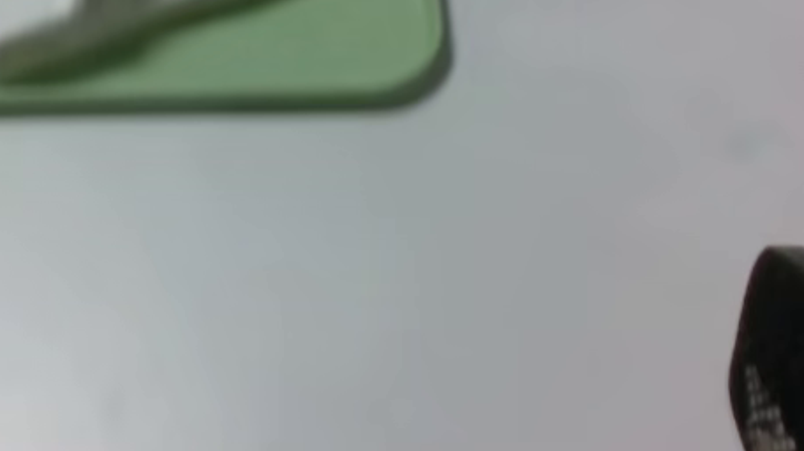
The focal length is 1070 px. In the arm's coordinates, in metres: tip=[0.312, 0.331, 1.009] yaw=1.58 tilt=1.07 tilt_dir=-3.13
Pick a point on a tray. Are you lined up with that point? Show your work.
Tray: at (392, 32)
Where the gripper would land, going straight down: below the image
Error right in the image ≈ 0.045 m
Error up in the image ≈ 0.202 m
Image right, in the arm's axes = (cos(yaw), sin(yaw)) = (cos(1.58), sin(1.58)) = (-0.009, 1.000)
Image up, in the arm's axes = (-sin(yaw), cos(yaw)) = (-1.000, -0.009)
Move = error right × image right + error up × image up = 0.045 × (-0.009, 1.000) + 0.202 × (-1.000, -0.009) = (-0.202, 0.043) m
Goal = tip + move = (0.312, 0.331) + (-0.202, 0.043) = (0.110, 0.374) m
Length of the move = √((-0.202)² + 0.043²) = 0.207 m
Lined up (within 0.02 m)? 0.207 ≥ 0.02, so no
